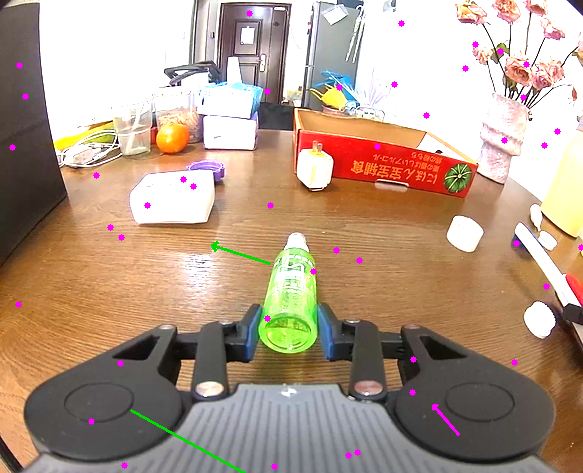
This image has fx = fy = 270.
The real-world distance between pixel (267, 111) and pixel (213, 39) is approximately 312 cm.
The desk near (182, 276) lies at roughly 22 cm from the camera.
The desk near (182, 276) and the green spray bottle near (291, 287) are 12 cm apart.
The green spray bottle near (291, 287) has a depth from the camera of 15 cm.
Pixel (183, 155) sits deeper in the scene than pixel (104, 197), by 14 cm.
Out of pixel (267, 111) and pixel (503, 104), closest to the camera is pixel (503, 104).
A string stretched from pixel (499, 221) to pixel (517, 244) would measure 7 cm.
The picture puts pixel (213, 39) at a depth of 335 cm.
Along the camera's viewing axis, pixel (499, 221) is 38 cm out.
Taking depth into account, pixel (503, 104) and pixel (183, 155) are 77 cm apart.
